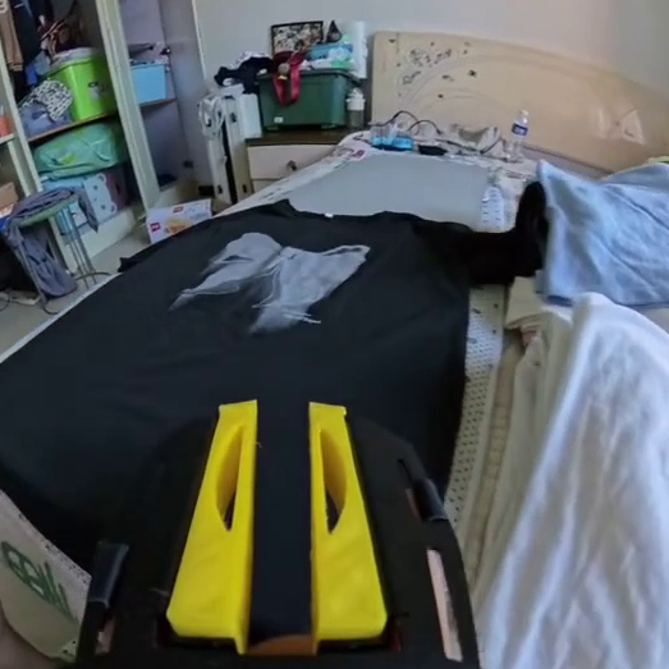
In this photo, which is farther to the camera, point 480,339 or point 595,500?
point 480,339

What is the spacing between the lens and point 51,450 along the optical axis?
377mm

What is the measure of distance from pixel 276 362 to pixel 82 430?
299 mm

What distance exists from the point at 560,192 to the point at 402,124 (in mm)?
2067

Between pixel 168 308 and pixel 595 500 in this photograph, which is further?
pixel 168 308

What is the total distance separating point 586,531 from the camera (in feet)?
0.82

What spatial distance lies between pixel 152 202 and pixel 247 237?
119.40 inches

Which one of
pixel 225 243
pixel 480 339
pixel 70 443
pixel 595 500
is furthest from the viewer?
pixel 225 243

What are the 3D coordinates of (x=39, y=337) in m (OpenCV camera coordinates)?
(-0.596, -0.025, 0.586)

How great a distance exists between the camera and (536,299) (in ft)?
1.95

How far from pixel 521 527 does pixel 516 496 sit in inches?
2.07

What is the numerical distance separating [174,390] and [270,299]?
0.862ft

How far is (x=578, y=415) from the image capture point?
32.4cm

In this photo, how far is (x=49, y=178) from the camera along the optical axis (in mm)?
2444

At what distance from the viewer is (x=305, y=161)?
8.714 ft

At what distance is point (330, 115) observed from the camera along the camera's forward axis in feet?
8.95

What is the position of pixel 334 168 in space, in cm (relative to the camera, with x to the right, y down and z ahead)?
(1.7, -83.1, 174.9)

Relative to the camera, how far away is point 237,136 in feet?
9.19

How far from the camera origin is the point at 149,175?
10.425ft

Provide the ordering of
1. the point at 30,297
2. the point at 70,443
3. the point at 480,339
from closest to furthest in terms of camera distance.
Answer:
the point at 70,443
the point at 480,339
the point at 30,297

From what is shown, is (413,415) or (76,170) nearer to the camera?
(413,415)

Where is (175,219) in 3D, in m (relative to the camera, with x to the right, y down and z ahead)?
(-1.333, -1.050, 2.924)

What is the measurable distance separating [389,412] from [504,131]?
273.4cm
